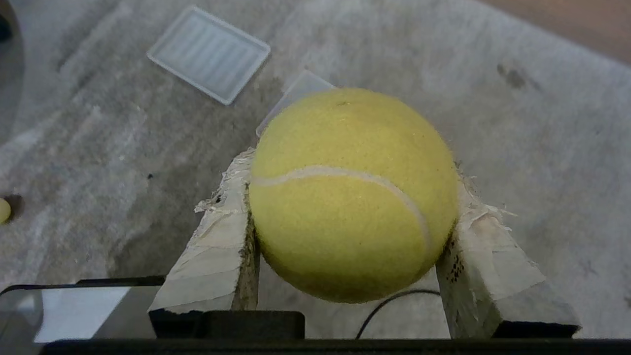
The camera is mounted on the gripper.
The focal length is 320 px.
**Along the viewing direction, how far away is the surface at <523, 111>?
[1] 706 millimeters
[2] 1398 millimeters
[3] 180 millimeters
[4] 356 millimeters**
1

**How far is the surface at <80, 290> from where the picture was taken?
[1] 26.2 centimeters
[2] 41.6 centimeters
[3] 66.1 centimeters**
2

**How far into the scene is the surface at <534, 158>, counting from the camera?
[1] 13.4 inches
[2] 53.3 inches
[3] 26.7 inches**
3

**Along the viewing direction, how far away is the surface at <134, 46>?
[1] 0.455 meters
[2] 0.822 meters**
2

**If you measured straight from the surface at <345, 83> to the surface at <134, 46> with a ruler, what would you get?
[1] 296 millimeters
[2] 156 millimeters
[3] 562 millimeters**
3

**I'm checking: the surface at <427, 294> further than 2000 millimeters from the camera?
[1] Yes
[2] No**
2

